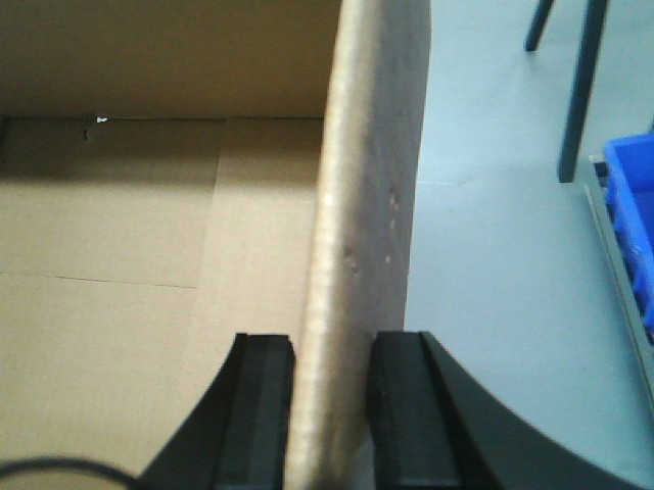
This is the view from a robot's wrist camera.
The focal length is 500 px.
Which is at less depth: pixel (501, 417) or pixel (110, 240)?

pixel (501, 417)

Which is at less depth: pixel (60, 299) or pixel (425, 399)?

pixel (425, 399)

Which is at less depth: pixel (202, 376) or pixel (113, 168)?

pixel (202, 376)

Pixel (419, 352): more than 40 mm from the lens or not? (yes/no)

yes

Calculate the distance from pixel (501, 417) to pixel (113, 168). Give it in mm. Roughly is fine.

approx. 356 mm

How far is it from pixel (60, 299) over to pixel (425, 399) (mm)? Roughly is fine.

approx. 340 mm

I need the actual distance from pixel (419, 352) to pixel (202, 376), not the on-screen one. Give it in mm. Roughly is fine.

approx. 251 mm

